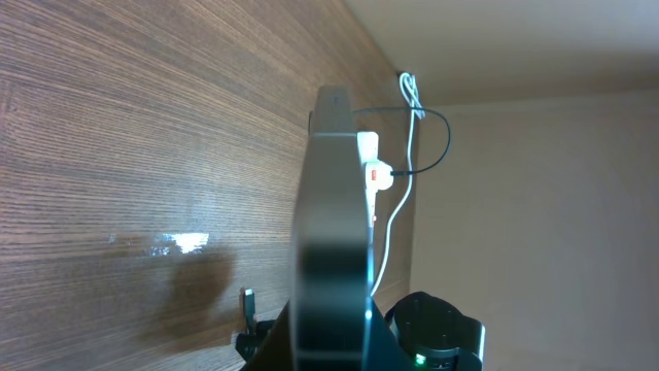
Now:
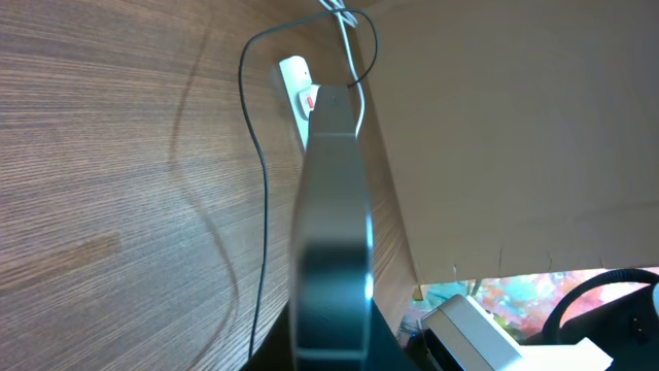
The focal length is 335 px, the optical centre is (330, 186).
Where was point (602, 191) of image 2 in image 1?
[614, 352]
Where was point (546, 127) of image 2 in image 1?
[571, 269]
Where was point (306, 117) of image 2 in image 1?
[366, 187]
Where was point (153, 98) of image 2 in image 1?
[269, 136]
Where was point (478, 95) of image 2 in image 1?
[515, 218]
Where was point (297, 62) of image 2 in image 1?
[371, 137]
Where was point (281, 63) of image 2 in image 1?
[359, 133]
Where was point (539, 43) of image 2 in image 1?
[583, 192]
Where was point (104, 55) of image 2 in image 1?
[252, 95]
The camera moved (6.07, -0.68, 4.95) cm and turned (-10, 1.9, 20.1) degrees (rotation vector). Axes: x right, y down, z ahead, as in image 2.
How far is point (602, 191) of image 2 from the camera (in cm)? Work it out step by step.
Match in image 1: (614, 352)
Lens distortion: small
With the camera's turn undone = (614, 352) rotated by (10, -1.9, -20.1) degrees = (611, 186)
Shift in x = 611 - 602 = 9 px, too small to triangulate
Depth by eye ≈ 73.3 cm
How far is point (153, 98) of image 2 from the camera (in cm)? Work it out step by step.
Match in image 1: (269, 136)
Lens distortion: small
With the camera's turn undone = (269, 136) rotated by (10, -1.9, -20.1) degrees = (231, 102)
Shift in x = 231 - 153 = 78 px
Pixels from centre = 231 - 330 = -99 px
Depth = (focal length × move right - pixels from centre × move ahead) / shift = (335 × 6.07 - (-99) × 4.95) / 78 = (2033.45 - (-490.05)) / 78 = 2523.5 / 78 = 32.4 cm
